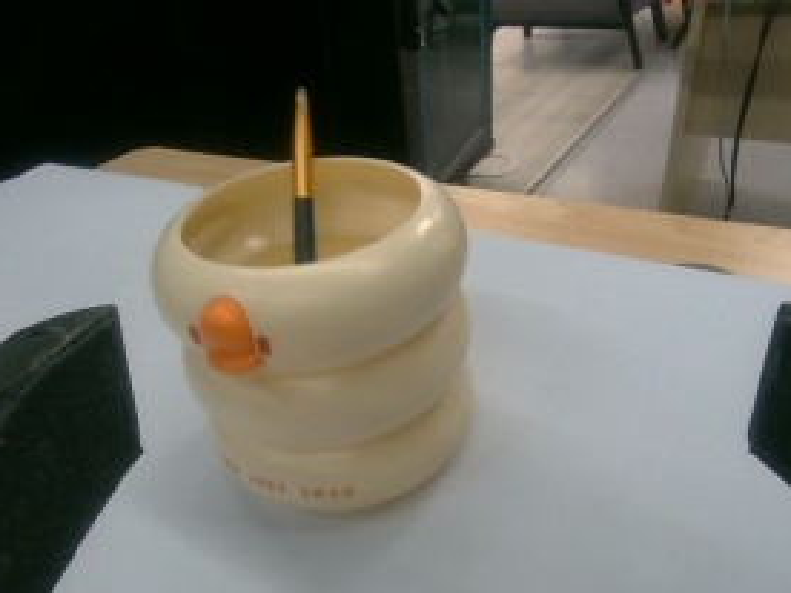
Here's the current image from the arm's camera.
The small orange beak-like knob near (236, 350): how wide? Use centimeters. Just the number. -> 2.1
